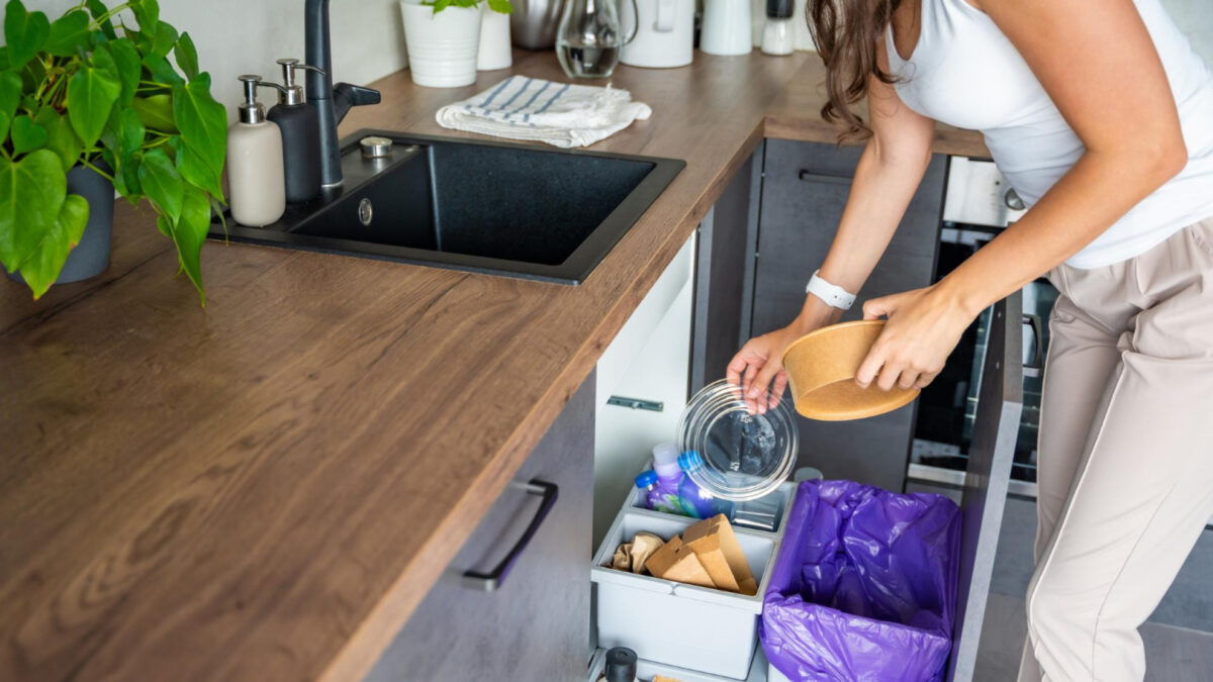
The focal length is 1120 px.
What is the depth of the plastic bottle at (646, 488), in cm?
163.1
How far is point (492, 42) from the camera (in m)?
2.248
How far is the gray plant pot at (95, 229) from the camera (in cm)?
108.9
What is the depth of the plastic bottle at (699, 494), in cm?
164.0
